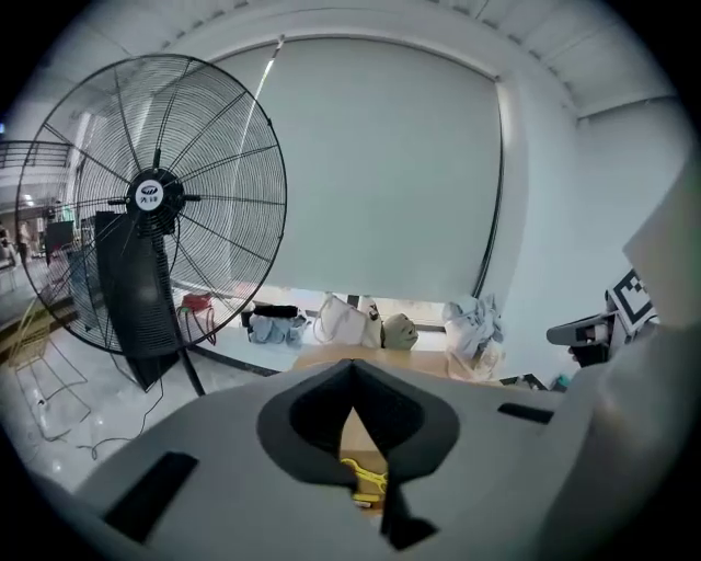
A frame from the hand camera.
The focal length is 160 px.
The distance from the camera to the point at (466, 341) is 81.3 centimeters.
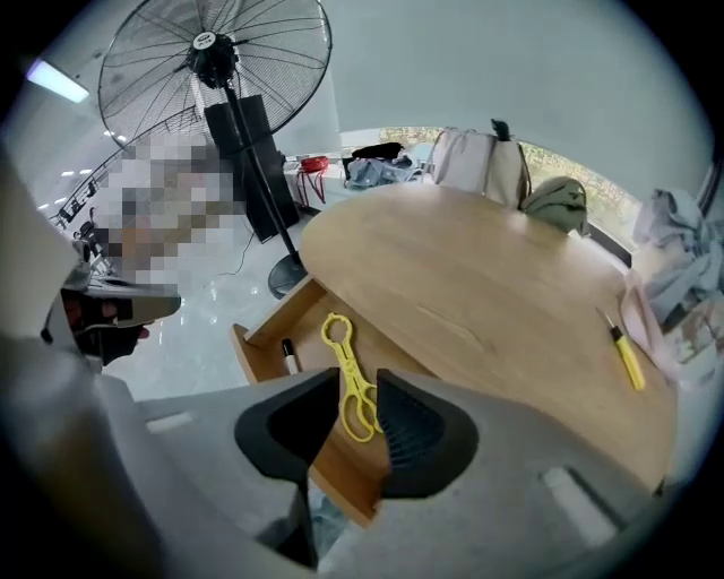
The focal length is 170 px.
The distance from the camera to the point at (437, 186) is 48.1 centimeters.
